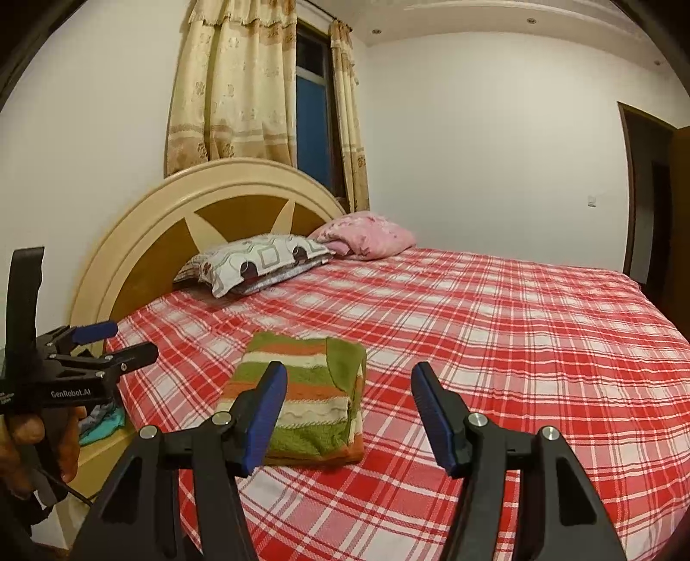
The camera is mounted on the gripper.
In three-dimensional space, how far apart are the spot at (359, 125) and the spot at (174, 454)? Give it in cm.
218.8 cm.
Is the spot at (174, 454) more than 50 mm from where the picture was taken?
Yes.
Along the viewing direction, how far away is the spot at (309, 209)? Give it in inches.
59.6 in.
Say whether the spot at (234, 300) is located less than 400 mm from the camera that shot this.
No.
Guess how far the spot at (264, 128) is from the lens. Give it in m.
1.180 m.
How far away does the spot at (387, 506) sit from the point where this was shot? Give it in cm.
21.7 cm.
